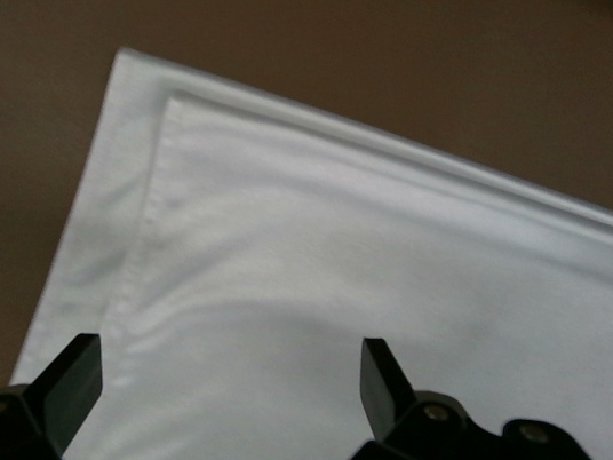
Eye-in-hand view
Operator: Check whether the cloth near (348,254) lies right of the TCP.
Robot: yes
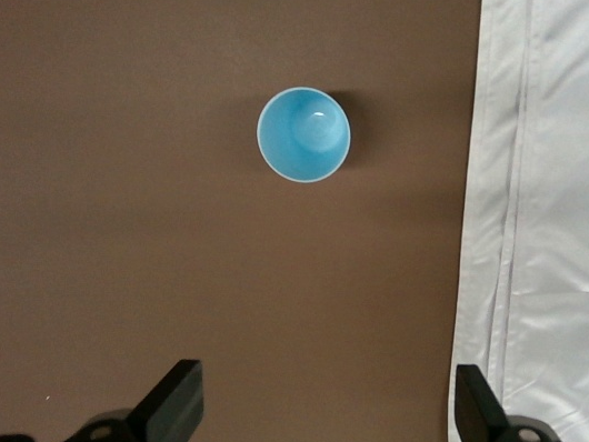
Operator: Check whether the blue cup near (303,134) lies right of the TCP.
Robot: no
